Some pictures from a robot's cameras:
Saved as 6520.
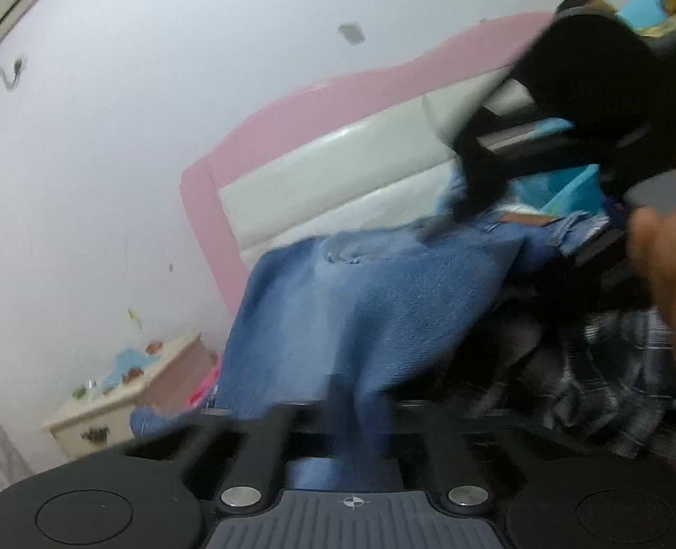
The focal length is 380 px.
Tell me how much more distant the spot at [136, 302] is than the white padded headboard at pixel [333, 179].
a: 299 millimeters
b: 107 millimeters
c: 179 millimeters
c
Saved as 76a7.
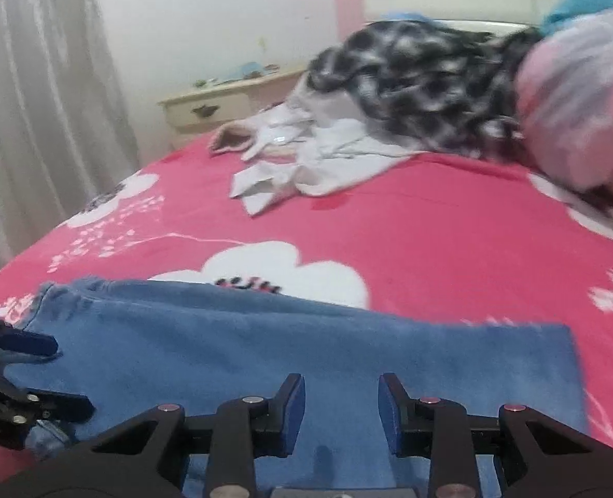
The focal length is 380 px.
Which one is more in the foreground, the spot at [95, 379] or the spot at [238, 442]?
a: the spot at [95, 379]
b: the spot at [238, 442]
b
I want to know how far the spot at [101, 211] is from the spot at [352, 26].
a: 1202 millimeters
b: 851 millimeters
a
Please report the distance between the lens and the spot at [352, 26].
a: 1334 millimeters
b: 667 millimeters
a
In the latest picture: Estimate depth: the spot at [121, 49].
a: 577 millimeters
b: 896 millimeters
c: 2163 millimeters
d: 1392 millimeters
d
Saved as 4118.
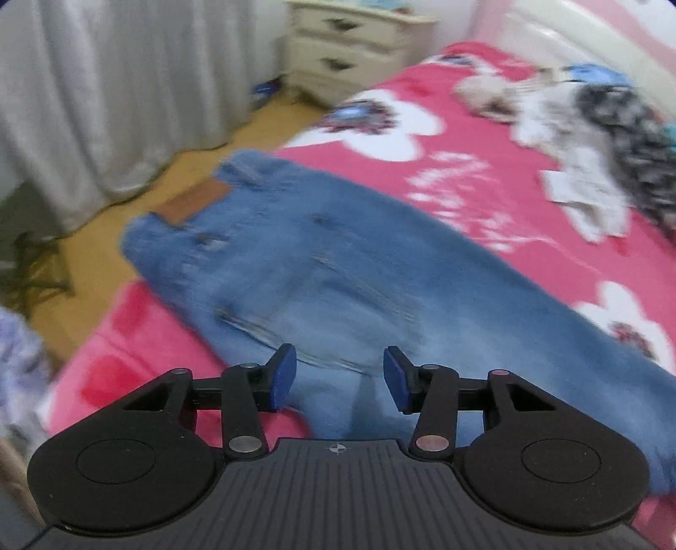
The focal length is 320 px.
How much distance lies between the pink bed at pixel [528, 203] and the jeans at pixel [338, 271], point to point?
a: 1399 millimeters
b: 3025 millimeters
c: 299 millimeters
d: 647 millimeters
c
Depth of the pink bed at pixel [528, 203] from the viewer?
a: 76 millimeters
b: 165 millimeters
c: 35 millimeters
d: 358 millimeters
d
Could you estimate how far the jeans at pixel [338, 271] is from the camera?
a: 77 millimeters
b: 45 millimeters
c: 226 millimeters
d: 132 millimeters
c
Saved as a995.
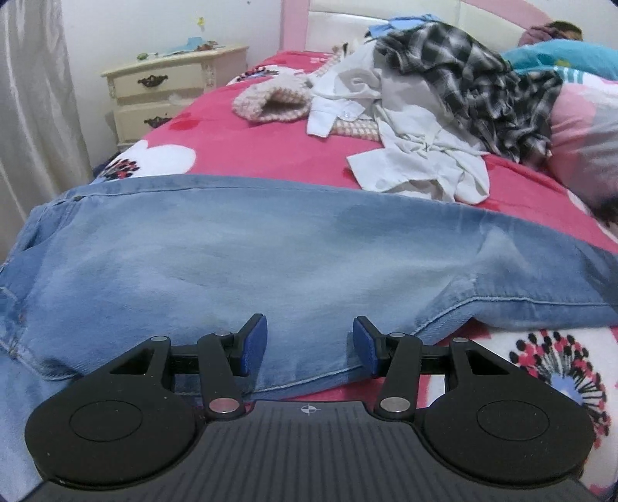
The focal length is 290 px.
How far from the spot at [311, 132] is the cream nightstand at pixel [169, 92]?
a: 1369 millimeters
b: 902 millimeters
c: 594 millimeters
b
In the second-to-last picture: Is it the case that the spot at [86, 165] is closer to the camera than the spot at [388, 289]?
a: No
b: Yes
a
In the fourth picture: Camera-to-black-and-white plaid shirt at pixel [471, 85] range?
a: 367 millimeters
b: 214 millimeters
a
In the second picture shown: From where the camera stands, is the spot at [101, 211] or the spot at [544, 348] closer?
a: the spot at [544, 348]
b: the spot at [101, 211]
a
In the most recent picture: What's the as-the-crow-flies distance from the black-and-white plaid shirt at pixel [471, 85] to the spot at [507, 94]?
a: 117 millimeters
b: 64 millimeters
a
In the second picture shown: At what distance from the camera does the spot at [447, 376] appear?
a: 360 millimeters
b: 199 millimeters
b
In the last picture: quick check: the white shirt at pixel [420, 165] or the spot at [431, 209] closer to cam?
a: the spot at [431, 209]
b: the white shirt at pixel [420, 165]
a
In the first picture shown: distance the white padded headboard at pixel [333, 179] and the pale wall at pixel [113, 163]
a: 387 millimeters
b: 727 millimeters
b
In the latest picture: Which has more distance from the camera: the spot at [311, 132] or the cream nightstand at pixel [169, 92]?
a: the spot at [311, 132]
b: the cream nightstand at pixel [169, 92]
b
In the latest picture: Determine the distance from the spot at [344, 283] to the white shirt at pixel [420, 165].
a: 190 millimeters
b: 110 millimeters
a
